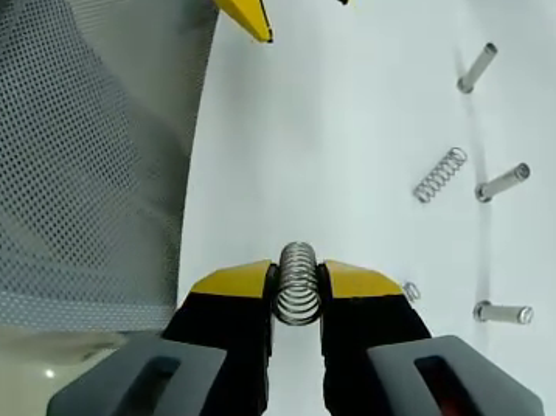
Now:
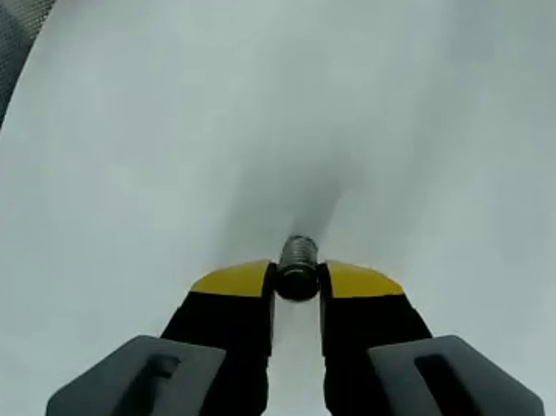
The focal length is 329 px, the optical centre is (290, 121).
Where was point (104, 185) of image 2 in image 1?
[341, 93]
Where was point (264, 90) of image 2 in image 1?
[404, 25]
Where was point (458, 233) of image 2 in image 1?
[516, 63]
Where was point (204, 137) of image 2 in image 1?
[389, 50]
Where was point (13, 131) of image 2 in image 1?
[224, 95]
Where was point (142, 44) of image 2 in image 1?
[322, 18]
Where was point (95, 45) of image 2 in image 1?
[286, 25]
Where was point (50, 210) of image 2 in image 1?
[297, 130]
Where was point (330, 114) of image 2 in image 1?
[437, 28]
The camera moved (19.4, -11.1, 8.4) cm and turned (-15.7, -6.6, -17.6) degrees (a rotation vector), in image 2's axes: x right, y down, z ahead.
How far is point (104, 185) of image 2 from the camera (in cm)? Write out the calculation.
In image 1: (341, 93)
Lens distortion: too large to triangulate
Depth ≈ 16.4 cm
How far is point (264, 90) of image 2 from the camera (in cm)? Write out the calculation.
In image 1: (404, 25)
Lens distortion: too large to triangulate
Depth ≈ 17.1 cm
